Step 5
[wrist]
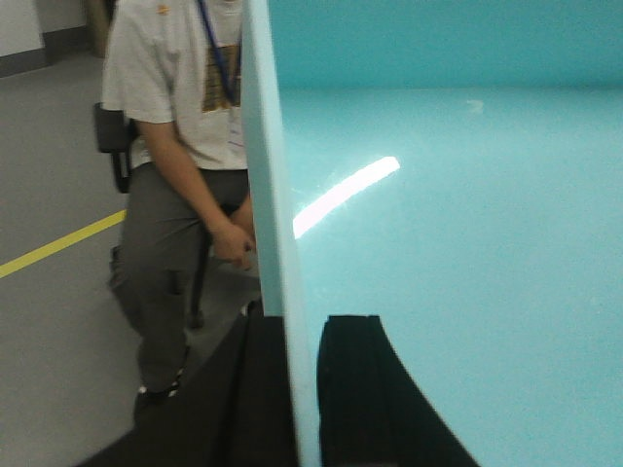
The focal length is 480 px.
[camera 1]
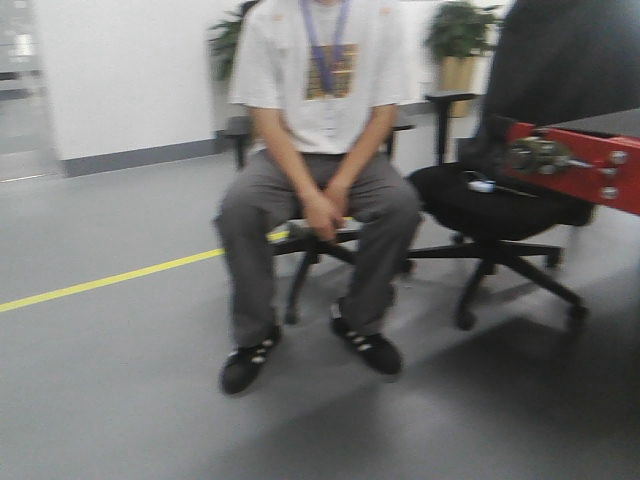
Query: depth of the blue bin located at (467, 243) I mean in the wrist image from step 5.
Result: Roughly 226 mm
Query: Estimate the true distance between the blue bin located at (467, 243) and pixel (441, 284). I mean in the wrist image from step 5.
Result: Roughly 24 mm
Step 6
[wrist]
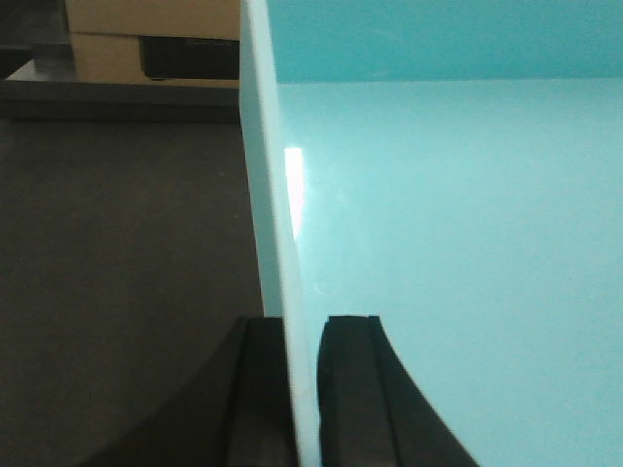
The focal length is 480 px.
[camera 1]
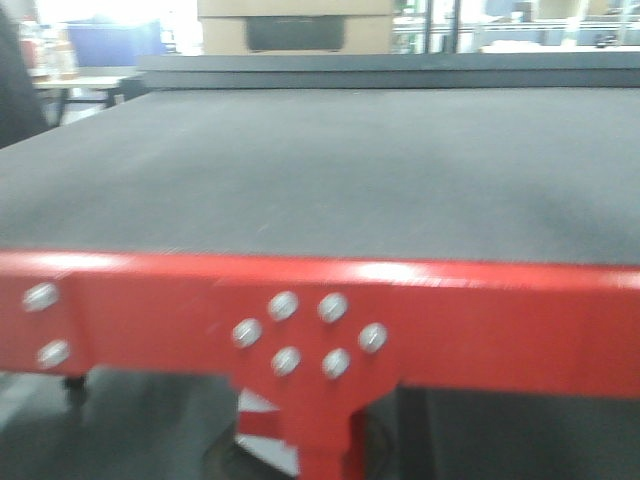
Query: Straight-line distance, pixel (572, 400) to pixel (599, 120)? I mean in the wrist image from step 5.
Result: Roughly 147 mm
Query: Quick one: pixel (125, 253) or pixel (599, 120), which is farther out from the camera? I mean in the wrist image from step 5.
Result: Pixel (125, 253)
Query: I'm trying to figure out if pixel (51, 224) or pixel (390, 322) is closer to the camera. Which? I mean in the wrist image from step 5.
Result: Pixel (390, 322)
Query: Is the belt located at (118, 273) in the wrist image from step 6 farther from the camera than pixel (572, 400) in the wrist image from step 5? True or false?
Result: True
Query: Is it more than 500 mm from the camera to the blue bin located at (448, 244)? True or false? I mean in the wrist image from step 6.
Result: False
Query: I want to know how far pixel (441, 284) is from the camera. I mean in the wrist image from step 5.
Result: Roughly 219 mm
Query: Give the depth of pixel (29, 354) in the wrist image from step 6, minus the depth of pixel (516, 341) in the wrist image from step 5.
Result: 290 mm
